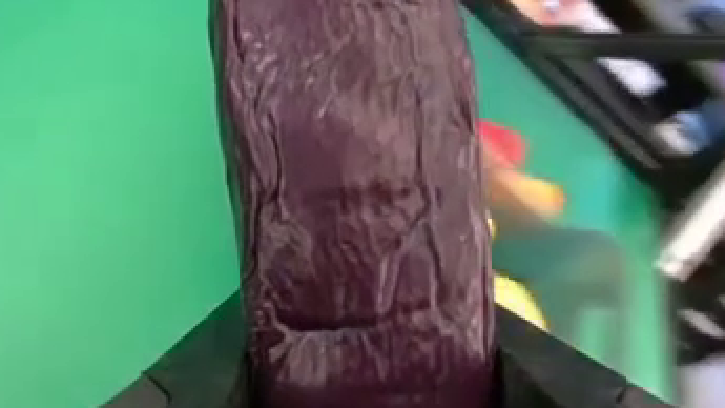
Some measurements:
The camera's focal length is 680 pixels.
Estimate how far the spot at pixel [183, 131] lies from the spot at pixel [328, 97] in the physical scene.
A. 28 cm
B. 46 cm
C. 17 cm
A.

Using depth, how far is the spot at pixel [162, 32] from the spot at pixel [663, 362]?
A. 44 cm
B. 341 cm
C. 172 cm
D. 87 cm
A.

how far away is the spot at pixel [257, 245] from the spot at pixel [215, 232]
A. 13 cm
B. 49 cm
C. 94 cm
D. 26 cm
D.

depth of the spot at pixel [665, 171]
A. 145 cm
B. 37 cm
C. 74 cm
D. 285 cm
C.

